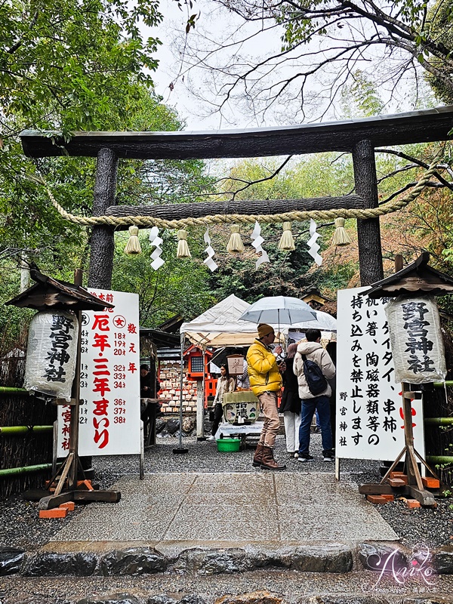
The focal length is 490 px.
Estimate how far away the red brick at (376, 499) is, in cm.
519.1
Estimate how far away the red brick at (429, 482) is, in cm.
530.9
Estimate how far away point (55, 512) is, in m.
4.863
